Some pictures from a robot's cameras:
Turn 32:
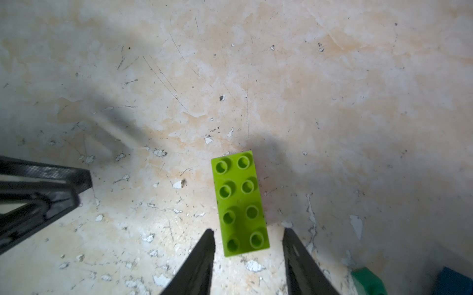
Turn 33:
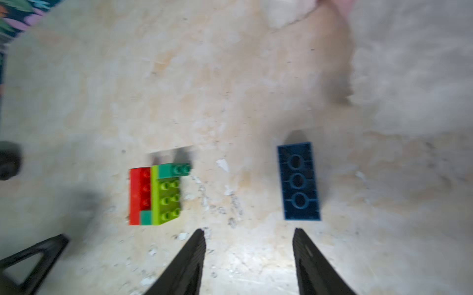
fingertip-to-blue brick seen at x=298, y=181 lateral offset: Right by 5 cm.
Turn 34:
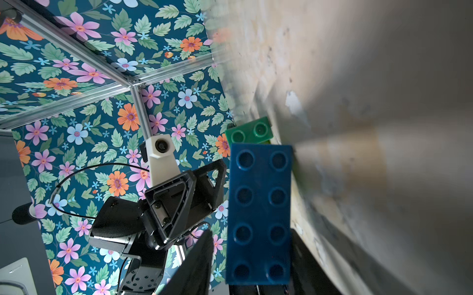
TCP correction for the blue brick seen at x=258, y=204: Right by 1 cm and up by 3 cm.
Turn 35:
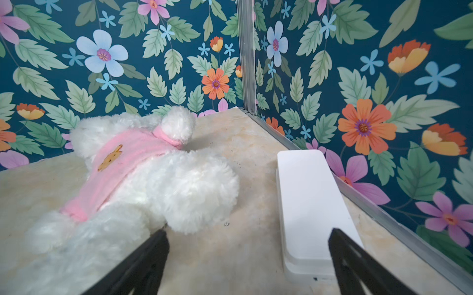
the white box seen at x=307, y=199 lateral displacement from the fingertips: Right by 7 cm.
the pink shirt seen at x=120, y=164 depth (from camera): 18 cm.
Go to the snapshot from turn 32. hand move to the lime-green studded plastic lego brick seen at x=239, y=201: Left by 0 cm, up by 1 cm and forward by 2 cm.
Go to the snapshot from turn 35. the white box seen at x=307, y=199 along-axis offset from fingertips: 8 cm.
